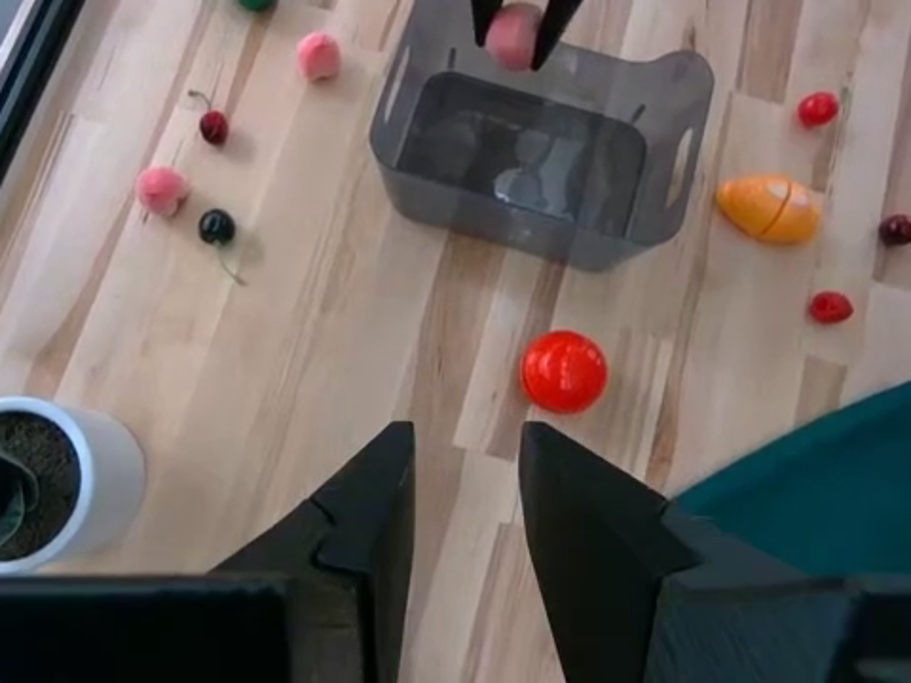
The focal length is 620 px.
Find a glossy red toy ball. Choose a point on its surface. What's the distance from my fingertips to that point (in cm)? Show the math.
Where the fingertips would meet: at (478, 455), depth ≈ 11.0 cm
Glossy red toy ball: at (562, 369), depth ≈ 39.1 cm
Forward = object depth - fingertip depth = 39.1 - 11.0 = 28.1 cm
Right of the fingertips ≈ 8.0 cm
Down from the fingertips ≈ -0.5 cm
Distance = sqrt(forward^2 + right^2 + down^2) = sqrt(28.1^2 + 8.0^2 + (-0.5)^2) = 29.2 cm
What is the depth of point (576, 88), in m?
0.467
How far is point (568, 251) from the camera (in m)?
0.415
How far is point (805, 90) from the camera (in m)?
0.480
